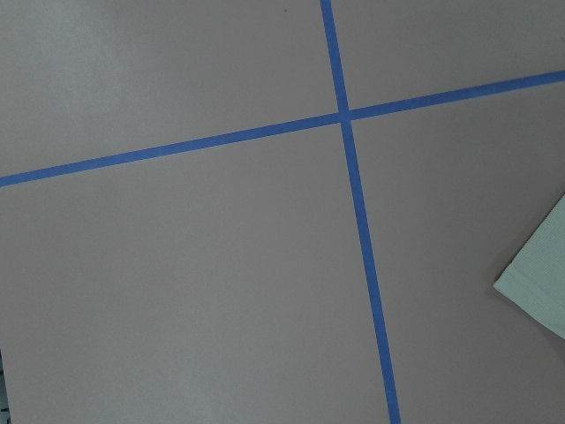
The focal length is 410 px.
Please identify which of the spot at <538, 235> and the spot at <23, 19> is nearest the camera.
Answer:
It looks like the spot at <538, 235> is nearer.
